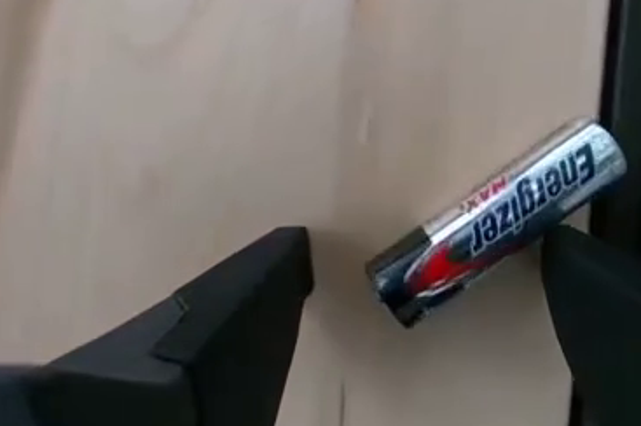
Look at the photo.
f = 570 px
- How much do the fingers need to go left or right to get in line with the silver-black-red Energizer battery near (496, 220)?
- Estimate: 1 cm to the right.
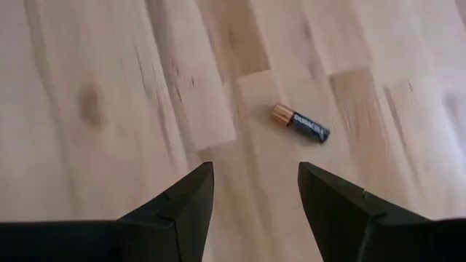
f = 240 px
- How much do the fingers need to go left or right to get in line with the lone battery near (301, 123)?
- Estimate: 4 cm to the right.
